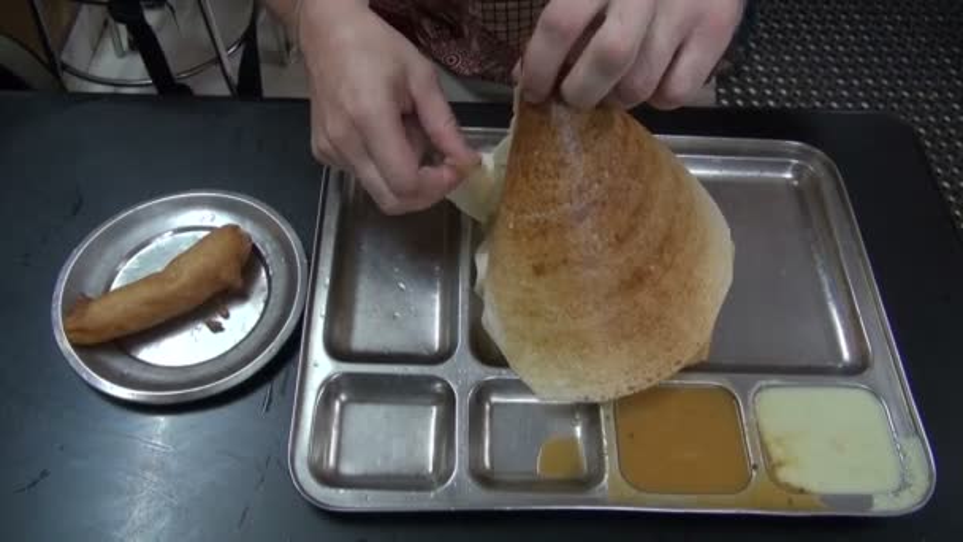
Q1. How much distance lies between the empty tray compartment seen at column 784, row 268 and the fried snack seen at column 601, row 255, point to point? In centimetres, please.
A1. The distance is about 18.5 centimetres.

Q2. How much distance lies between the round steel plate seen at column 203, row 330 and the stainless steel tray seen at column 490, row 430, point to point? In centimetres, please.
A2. The distance is about 19.0 centimetres.

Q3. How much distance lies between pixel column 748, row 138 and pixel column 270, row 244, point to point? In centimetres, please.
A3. The distance is about 34.1 centimetres.

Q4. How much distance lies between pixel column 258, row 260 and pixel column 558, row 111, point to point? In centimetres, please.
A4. The distance is about 23.7 centimetres.

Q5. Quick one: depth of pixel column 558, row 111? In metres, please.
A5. Depth: 0.518 metres.

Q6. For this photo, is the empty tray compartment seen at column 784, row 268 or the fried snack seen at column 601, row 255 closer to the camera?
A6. That would be the fried snack.

